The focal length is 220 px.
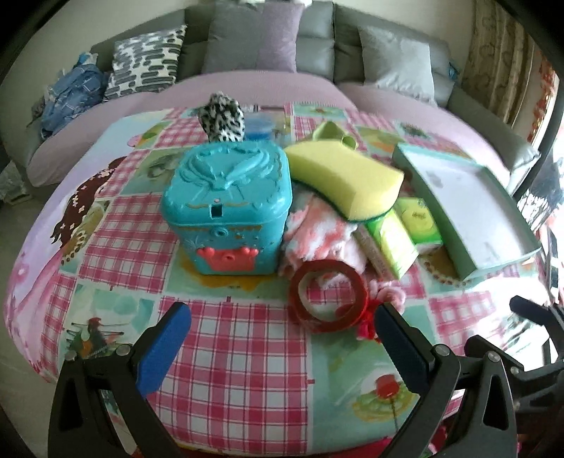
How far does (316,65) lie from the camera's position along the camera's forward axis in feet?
2.50

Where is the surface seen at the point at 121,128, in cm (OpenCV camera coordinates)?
(-38.7, -27.7, 36.2)

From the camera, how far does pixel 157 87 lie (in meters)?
0.68

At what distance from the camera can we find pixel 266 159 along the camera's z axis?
0.13 m

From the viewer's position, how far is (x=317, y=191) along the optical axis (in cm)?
16.0

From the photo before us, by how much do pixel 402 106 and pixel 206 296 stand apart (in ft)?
2.69

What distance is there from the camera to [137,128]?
1.166 ft

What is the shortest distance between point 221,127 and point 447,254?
10.86 inches

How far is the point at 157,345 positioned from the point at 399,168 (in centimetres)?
36.0

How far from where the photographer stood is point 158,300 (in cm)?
16.1

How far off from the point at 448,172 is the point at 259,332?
1.365ft

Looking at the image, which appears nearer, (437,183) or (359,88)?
(437,183)

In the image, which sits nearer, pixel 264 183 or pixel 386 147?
pixel 264 183

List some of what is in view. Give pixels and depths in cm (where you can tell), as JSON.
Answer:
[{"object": "table cloth", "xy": [239, 352], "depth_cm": 14.1}, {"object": "teal toy box", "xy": [228, 208], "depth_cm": 11.1}, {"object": "yellow sponge", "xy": [345, 176], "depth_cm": 14.4}, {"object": "red tape ring", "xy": [328, 294]}, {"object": "green tissue pack", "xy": [387, 239], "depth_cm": 16.9}]

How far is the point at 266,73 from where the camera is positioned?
2.150 feet

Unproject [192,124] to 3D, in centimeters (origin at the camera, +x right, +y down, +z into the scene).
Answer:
(-17.2, -23.0, 35.1)

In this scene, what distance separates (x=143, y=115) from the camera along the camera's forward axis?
1.315 ft
